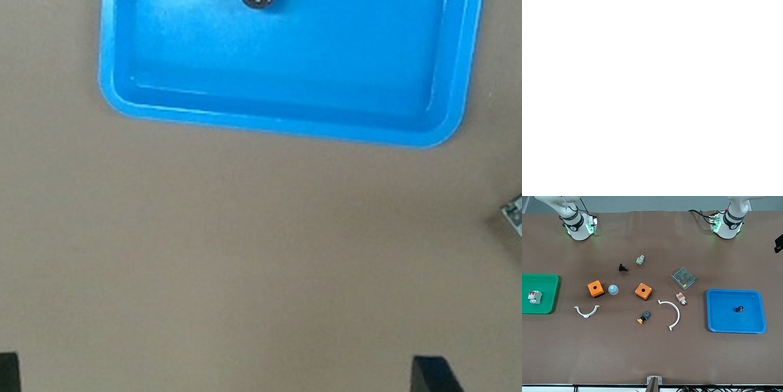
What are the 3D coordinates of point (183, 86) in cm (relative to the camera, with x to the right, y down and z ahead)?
(-7.4, -10.5, 62.8)

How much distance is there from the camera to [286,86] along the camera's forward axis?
624mm

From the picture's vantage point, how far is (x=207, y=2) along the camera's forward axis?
60.5 centimetres

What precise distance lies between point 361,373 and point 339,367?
0.96 inches

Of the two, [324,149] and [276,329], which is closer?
[324,149]

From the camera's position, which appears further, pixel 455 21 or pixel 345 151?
pixel 345 151

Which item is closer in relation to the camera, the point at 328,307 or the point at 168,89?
the point at 168,89

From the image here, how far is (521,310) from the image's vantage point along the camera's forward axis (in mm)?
679

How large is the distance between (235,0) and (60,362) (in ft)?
1.375

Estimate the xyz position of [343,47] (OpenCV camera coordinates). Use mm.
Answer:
(77, -139, 611)

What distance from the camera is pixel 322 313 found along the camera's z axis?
68.9 cm

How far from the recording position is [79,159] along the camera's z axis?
2.142 feet

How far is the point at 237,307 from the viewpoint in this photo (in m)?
0.690

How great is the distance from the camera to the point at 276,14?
60.5 cm

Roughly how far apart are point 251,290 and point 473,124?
0.898 ft

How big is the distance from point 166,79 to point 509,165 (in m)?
0.338

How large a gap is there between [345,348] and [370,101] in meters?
0.257

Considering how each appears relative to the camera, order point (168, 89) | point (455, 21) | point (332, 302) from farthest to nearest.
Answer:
point (332, 302)
point (168, 89)
point (455, 21)

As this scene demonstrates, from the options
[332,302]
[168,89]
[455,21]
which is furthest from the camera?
[332,302]

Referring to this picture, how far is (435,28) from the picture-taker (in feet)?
1.977

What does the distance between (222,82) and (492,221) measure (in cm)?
29.6

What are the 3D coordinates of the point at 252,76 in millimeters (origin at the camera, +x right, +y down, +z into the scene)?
(-8, -114, 622)

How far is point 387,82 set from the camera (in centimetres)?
61.9
